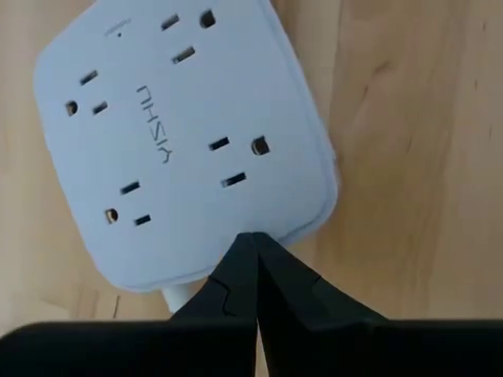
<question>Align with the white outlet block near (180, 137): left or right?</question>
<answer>left</answer>
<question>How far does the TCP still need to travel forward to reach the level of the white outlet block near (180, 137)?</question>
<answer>0.024 m</answer>
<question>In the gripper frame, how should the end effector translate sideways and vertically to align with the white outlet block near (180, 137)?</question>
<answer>left by 0.025 m, up by 0.032 m</answer>
